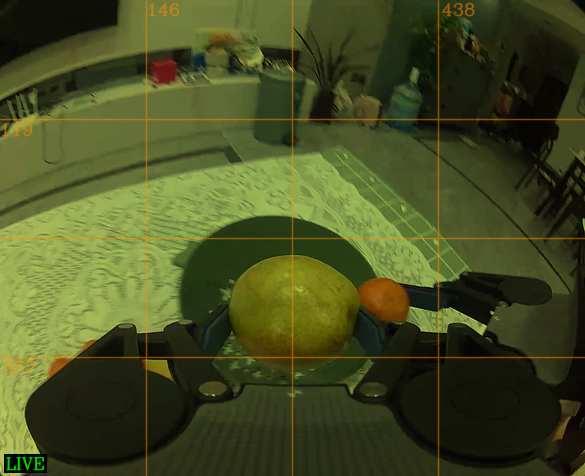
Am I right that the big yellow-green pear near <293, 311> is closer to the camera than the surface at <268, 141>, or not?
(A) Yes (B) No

A

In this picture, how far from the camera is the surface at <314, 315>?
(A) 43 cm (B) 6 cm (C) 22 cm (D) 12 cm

D

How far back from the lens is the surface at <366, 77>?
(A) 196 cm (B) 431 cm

A

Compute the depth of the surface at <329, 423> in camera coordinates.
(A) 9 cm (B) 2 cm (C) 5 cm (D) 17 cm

C

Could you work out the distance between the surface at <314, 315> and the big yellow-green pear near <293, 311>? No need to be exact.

1 cm.

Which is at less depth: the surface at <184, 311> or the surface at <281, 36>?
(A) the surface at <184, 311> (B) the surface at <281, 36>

A

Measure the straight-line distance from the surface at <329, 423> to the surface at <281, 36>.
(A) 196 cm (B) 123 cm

A

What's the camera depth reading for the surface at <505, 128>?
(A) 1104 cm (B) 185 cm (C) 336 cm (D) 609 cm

C

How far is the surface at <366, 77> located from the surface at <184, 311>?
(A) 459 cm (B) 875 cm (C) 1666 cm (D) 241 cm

D

